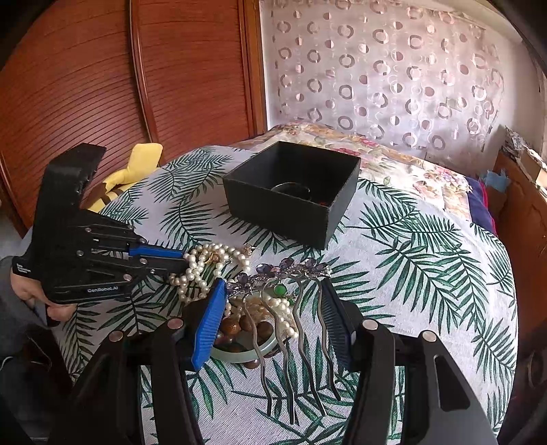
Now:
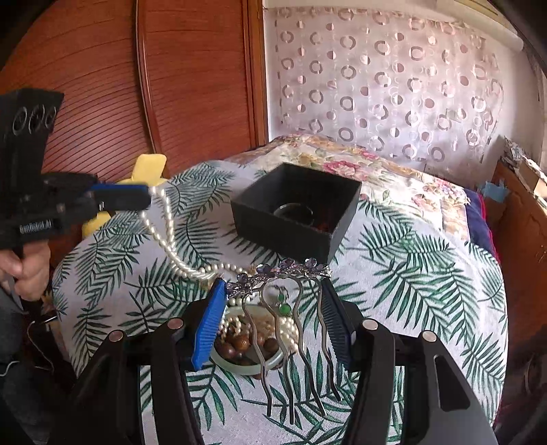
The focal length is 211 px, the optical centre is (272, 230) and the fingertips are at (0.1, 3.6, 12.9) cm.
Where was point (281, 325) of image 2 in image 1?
[275, 307]
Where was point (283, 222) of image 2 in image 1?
[278, 195]
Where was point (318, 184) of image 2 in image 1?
[315, 163]
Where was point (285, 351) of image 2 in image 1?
[280, 337]
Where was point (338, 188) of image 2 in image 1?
[336, 164]
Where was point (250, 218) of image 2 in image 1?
[243, 194]
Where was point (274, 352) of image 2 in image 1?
[267, 338]
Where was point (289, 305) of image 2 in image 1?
[285, 286]
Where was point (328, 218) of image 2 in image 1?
[326, 198]
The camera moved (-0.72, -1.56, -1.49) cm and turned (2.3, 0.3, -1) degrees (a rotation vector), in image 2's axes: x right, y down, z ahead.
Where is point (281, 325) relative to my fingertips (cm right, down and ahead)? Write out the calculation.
Match in image 1: (275, 307)
Lens distortion: small
Corrected for the turn = (275, 307) rotated by (-2.3, -0.3, 1) degrees = (272, 317)
Parallax in x = 272 - 281 = -9 px, too small to triangulate
Estimated depth ≈ 17.0 cm
Right of the camera ≈ 0.8 cm
Down from the camera ≈ 8.2 cm
From the fingertips = (right, down, depth) - fingertips = (0.8, 8.2, 17.0) - (0.1, 3.6, 12.9) = (0.7, 4.6, 4.1) cm
If I closed now, would that point be between the fingertips? no
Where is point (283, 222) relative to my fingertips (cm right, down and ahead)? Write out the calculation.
Match in image 1: (278, 195)
Lens distortion: small
Corrected for the turn = (278, 195) rotated by (-2.3, -0.3, 1) degrees = (277, 204)
Parallax in y = 204 - 222 = -18 px
Pixels from centre = 204 - 230 = -26 px
Depth = (focal length * move down - pixels from centre * move ahead) / parallax = (211 * (-1.56) - (-26) * (-1.49)) / (-18) = (-329.16 - 38.74) / (-18) = -367.9 / (-18) = 20.4 cm
Right of the camera = (x - centre x) * depth / focal length = (283 - 272) * 20.4 / 211 = 1.1 cm
Down from the camera = (y - centre y) * depth / focal length = (222 - 230) * 20.4 / 211 = -0.8 cm
From the fingertips = (right, down, depth) - fingertips = (1.1, -0.8, 20.4) - (0.1, 3.6, 12.9) = (1.0, -4.4, 7.5) cm
If I closed now, would that point be between the fingertips? no
